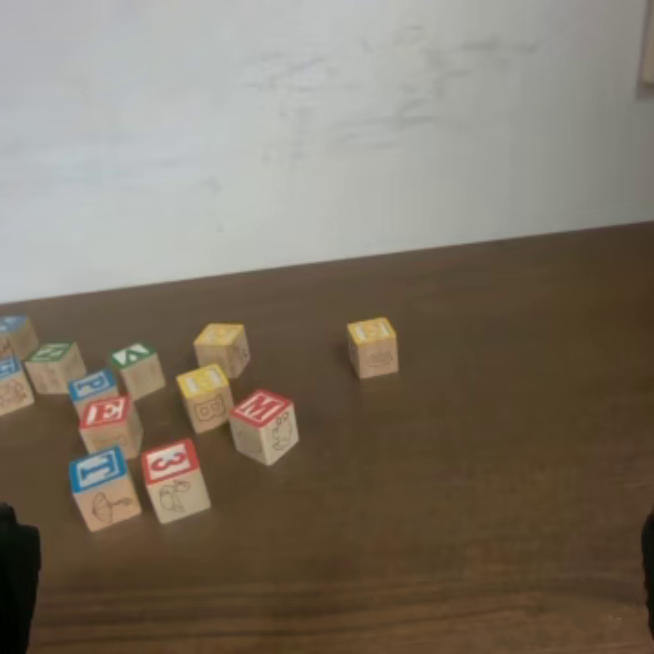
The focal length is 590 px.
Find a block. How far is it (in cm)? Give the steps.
Location: (100, 480)
Edges: (91, 457), (115, 521)
Span in pixels = sqrt((115 - 91)^2 + (521 - 457)^2) = 68 px
Physical span: about 3.9 cm
Distance from the camera = focal length * physical span / span in pixels = 590 * 3.9 / 68 = 33.8 cm
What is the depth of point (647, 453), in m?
0.331
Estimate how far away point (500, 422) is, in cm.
36.9
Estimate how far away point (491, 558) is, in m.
0.284
